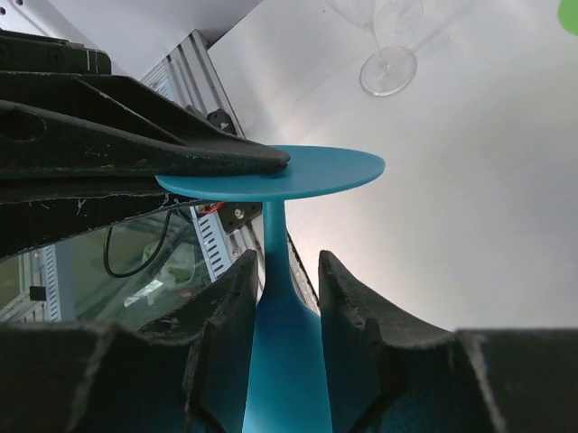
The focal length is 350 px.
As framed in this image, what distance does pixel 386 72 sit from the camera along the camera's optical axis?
0.440 metres

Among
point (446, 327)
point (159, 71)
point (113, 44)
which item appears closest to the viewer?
point (446, 327)

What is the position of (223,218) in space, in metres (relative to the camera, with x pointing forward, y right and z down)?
(0.496, -0.096, 0.003)

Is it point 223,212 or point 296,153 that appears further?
point 223,212

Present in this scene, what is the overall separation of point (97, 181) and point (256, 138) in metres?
0.428

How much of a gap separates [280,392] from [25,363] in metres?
0.104

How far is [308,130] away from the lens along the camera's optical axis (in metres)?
0.476

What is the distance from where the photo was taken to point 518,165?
1.136 ft

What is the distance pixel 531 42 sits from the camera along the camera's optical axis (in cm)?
36.9

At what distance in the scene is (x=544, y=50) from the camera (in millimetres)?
361

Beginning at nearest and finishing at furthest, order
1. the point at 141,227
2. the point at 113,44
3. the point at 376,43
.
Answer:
the point at 376,43
the point at 113,44
the point at 141,227

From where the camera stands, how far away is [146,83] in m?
0.682

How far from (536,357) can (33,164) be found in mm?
109

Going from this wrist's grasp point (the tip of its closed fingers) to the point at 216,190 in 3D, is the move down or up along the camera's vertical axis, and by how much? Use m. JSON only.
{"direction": "up", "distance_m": 0.024}

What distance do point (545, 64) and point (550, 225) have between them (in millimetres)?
170

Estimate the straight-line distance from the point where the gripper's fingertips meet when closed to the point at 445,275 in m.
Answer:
0.260

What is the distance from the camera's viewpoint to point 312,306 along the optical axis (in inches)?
16.26

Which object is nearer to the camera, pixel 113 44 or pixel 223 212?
pixel 223 212

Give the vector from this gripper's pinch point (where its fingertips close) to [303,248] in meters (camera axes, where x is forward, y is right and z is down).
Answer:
(0.286, 0.017, 0.023)

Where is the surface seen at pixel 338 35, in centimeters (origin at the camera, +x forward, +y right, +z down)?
(49.3, 6.5, -25.4)

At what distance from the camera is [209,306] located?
0.289ft

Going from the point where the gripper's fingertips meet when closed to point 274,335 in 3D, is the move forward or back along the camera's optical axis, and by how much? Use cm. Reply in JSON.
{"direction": "back", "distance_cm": 2.4}

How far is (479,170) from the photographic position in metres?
0.362

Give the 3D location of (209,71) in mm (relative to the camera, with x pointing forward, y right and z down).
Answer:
(602, -142, -248)

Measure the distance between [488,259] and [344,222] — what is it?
0.507ft

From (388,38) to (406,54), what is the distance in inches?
1.58

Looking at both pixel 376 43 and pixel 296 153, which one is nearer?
pixel 296 153
